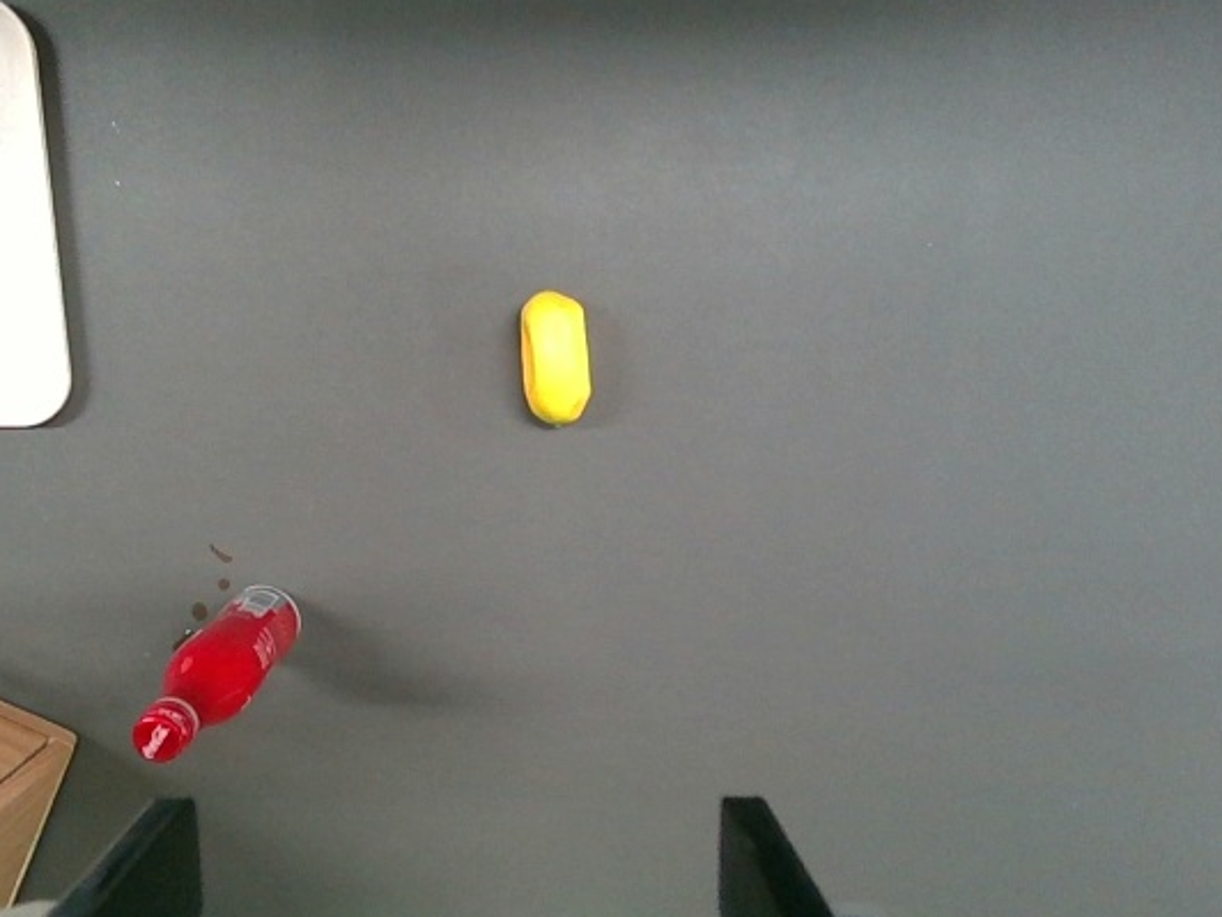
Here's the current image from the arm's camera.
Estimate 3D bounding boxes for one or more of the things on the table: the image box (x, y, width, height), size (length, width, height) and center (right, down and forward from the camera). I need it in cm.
1. red bottle: [133, 586, 168, 177], [4.7, 3.9, 18.5], [-22.8, 11.8, 51.0] cm

